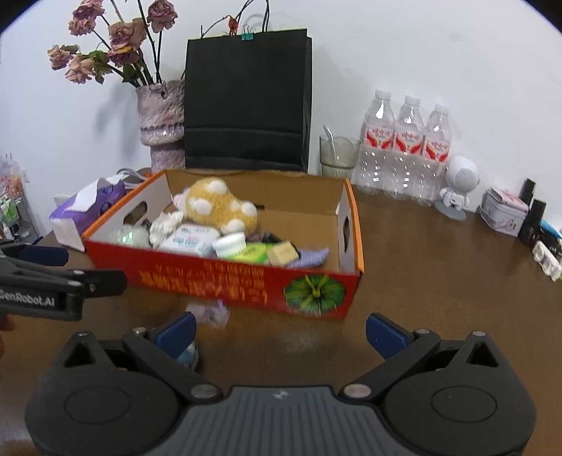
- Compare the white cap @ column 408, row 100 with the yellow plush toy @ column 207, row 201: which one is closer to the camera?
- The yellow plush toy
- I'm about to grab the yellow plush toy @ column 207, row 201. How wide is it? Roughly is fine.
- Approximately 0.05 meters
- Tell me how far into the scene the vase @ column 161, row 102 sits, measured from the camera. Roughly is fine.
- Approximately 0.45 meters
